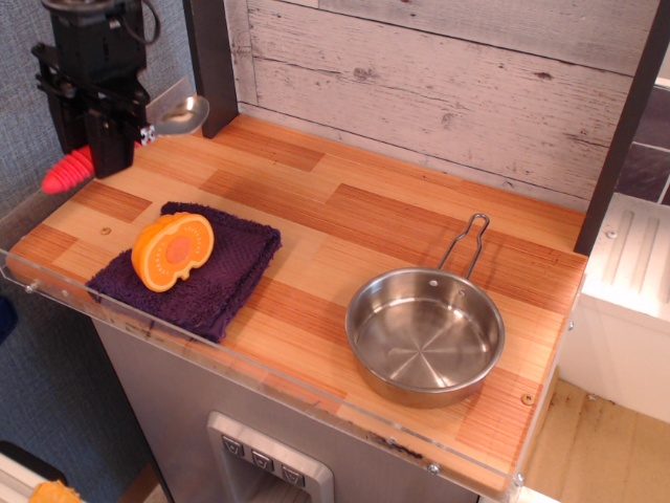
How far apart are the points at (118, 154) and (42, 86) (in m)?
0.071
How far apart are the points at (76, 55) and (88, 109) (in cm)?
3.9
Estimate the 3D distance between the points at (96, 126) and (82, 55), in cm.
4.1
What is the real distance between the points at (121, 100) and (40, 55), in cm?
7.8
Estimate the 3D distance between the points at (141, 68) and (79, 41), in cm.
4.6
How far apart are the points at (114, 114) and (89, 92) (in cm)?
3.6
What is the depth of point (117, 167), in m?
0.417
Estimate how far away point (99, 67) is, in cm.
37.8
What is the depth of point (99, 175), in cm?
41.1
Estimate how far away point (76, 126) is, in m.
0.417
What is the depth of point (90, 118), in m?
0.385
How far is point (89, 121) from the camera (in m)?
0.386
